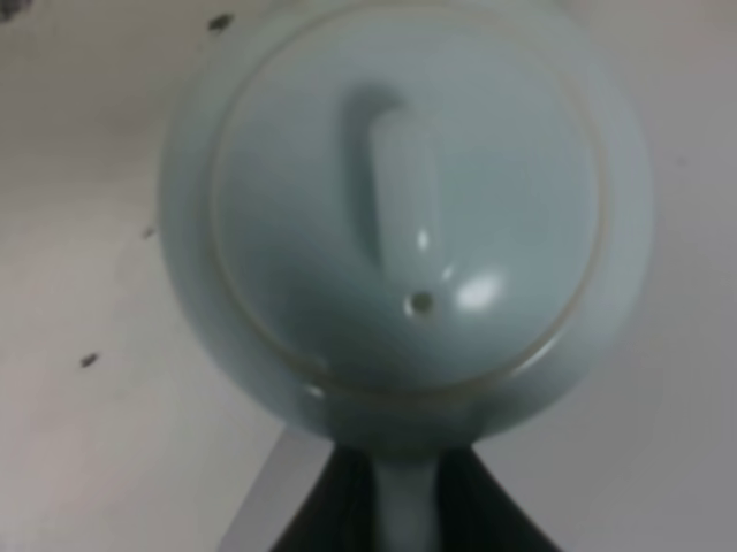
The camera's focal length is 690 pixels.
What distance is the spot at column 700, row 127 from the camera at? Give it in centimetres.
About 40.1 cm
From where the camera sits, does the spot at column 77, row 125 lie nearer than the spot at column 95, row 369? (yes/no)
Yes
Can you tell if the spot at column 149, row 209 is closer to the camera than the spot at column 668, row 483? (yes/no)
Yes
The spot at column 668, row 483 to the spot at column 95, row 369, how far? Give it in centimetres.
About 35.4 cm
